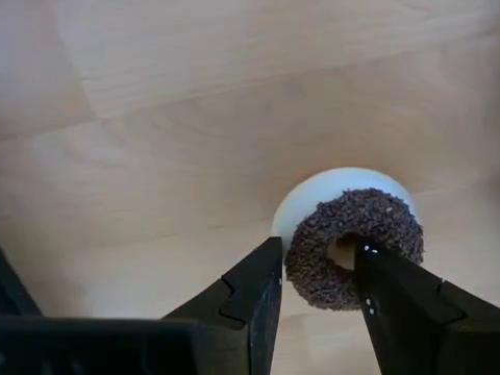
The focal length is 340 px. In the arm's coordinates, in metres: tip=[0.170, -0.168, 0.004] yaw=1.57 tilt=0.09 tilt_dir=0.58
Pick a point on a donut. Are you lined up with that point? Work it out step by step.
Donut: at (352, 245)
Where the gripper would land: (308, 249)
Offset right in the image ≈ 0.013 m
Offset up in the image ≈ 0.005 m
Image right, in the arm's axes = (cos(yaw), sin(yaw)) = (cos(1.57), sin(1.57)) = (0.001, 1.000)
Image up, in the arm's axes = (-sin(yaw), cos(yaw)) = (-1.000, 0.001)
Move = offset right * image right + offset up * image up = 0.013 * (0.001, 1.000) + 0.005 * (-1.000, 0.001) = (-0.005, 0.013) m
Target = tip + move = (0.170, -0.168) + (-0.005, 0.013) = (0.165, -0.155) m
Length of the move = sqrt((-0.005)^2 + 0.013^2) = 0.014 m
Lined up (within 0.02 m)? 0.014 < 0.02, so yes
